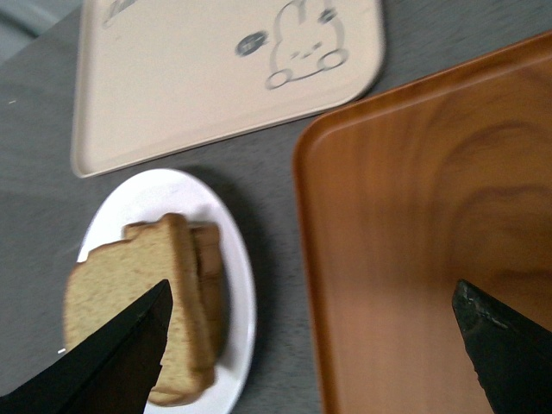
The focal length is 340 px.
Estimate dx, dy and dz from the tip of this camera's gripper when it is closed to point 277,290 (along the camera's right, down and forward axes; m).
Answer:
(-0.007, 0.035, 0.151)

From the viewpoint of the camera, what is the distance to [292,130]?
10.34 inches

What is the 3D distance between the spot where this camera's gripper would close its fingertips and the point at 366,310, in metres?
0.132

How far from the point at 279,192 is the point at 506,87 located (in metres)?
0.155

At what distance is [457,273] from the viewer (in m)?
0.191

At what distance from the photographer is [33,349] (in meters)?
0.423

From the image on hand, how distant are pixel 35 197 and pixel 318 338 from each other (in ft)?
1.482

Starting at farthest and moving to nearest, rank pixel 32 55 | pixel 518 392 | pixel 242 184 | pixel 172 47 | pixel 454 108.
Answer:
pixel 32 55, pixel 172 47, pixel 242 184, pixel 454 108, pixel 518 392

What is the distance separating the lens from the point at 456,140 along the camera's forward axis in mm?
200

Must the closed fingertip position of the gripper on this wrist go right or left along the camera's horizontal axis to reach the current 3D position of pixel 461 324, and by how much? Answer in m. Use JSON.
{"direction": "right", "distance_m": 0.045}

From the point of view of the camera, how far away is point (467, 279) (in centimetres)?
18.8

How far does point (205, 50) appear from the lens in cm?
32.4

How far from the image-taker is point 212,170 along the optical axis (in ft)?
0.987

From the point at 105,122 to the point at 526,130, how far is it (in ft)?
1.323

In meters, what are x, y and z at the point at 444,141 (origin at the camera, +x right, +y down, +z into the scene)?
(0.100, -0.042, 0.203)

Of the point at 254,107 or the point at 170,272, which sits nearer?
the point at 170,272

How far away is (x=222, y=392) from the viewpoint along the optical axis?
9.11 inches

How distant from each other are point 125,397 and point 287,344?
0.578 ft

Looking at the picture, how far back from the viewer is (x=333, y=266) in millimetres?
231

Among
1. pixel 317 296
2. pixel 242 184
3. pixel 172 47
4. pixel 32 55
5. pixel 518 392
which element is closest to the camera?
pixel 518 392

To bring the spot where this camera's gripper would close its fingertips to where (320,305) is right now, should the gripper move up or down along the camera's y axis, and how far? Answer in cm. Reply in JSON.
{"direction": "down", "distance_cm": 4.0}

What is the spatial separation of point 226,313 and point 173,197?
10.4 centimetres

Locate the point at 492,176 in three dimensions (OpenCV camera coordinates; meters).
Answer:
(0.119, -0.019, 0.188)

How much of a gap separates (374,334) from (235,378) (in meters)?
0.096

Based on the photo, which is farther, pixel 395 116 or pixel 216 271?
pixel 216 271

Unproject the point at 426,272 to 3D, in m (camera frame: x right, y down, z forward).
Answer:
(0.088, 0.036, 0.200)

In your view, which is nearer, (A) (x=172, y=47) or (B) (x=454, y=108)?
(B) (x=454, y=108)
